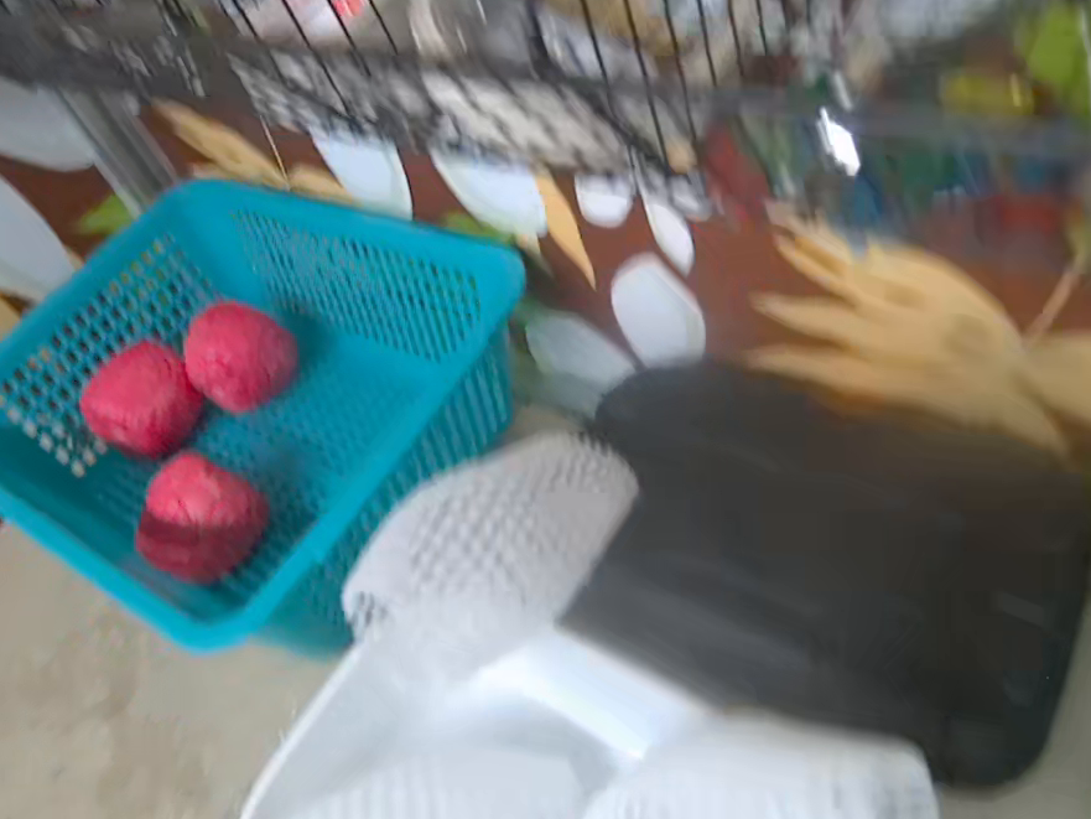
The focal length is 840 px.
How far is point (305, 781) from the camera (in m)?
0.386
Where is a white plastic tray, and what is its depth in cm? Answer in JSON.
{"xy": [561, 696], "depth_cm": 41.7}
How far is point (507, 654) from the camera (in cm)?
42.2
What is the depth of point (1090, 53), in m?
0.268
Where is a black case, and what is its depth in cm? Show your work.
Position in the image: (842, 568)
Opposite edges: (627, 522), (1075, 634)
Apparent size = √((1075 − 627)² + (634 − 522)²) = 462 px
True size ≈ 19.1 cm
Distance = focal length × true size / apparent size = 840 × 19.1 / 462 = 34.7 cm
